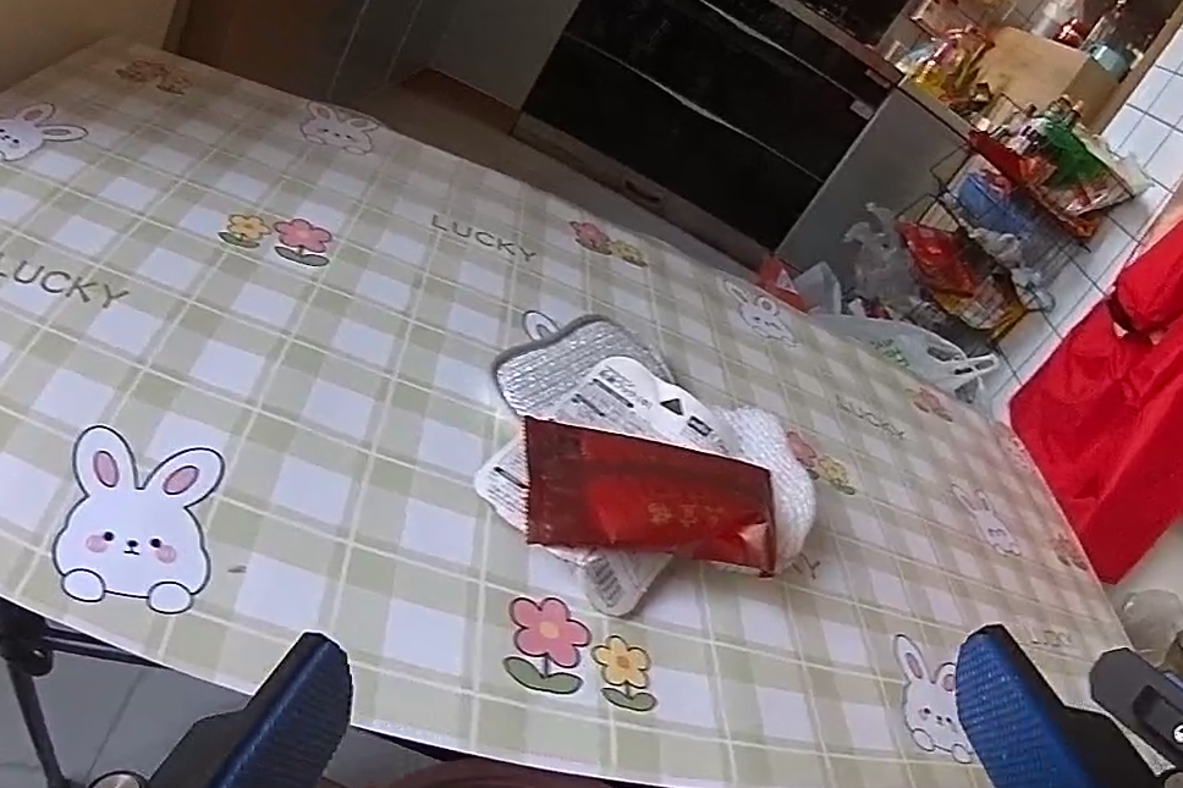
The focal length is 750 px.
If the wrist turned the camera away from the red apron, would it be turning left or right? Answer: left
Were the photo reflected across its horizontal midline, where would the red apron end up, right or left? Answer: right
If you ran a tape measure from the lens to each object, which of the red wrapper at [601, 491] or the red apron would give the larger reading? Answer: the red apron
